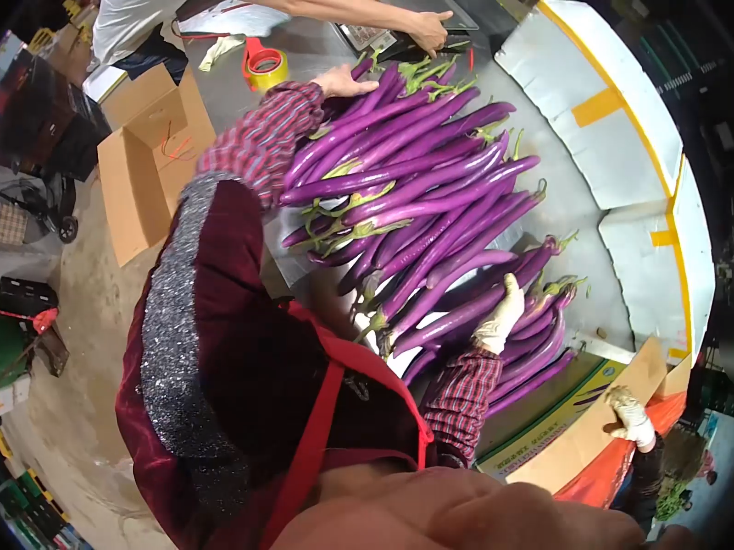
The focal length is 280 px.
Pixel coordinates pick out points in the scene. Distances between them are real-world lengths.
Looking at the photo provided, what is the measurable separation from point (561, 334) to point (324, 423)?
69.3cm

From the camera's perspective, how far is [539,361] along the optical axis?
1.951 ft

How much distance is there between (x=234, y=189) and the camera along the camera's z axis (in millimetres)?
233

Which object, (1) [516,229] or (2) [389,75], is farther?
(1) [516,229]

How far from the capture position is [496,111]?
51.6cm

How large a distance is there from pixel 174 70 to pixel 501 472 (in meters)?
1.704

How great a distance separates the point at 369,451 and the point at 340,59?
81.8cm

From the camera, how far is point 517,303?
0.458 meters

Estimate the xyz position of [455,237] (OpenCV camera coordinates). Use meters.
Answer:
(0.169, -0.073, 0.521)

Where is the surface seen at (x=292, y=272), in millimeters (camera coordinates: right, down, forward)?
(-149, -5, 555)

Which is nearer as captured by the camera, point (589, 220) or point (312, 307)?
point (312, 307)

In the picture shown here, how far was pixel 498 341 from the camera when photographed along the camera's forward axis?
44.9cm

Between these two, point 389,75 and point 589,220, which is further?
point 589,220

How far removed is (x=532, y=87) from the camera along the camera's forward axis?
1.978 feet

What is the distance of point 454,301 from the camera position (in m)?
0.577

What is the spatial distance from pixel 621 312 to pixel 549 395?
1.420 ft

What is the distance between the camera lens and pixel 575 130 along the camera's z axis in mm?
579

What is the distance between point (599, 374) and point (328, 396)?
929 millimetres

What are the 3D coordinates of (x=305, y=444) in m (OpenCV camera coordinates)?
(-0.040, 0.112, 0.159)

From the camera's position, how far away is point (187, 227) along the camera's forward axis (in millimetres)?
194

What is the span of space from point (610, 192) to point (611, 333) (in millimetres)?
486
